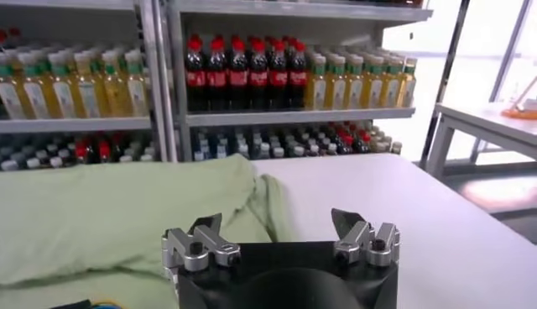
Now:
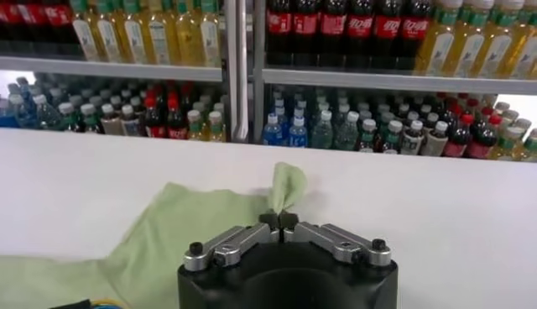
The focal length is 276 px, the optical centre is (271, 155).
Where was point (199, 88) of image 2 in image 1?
[128, 136]
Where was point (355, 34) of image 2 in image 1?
[256, 84]
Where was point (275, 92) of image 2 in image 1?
[200, 134]
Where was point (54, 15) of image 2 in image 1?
out of view
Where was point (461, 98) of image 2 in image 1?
[345, 125]
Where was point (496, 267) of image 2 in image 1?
hidden
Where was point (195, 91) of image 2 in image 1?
[124, 139]
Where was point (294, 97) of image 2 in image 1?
[217, 136]
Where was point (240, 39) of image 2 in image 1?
[164, 93]
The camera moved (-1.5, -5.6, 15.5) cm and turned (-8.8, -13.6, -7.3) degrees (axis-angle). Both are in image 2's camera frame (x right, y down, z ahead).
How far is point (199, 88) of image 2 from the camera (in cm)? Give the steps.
In image 1: (128, 136)
Lens distortion: small
Corrected for the turn = (128, 136) rotated by (8.8, 13.6, 7.3) degrees = (207, 83)
Parallax in x = 207 - 199 = 8 px, too small to triangulate
Depth ≈ 85.6 cm
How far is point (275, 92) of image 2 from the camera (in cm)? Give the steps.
In image 1: (200, 134)
Lens distortion: small
Corrected for the turn = (200, 134) rotated by (8.8, 13.6, 7.3) degrees = (272, 87)
Parallax in y = 87 - 92 = -5 px, too small to triangulate
Depth ≈ 83.7 cm
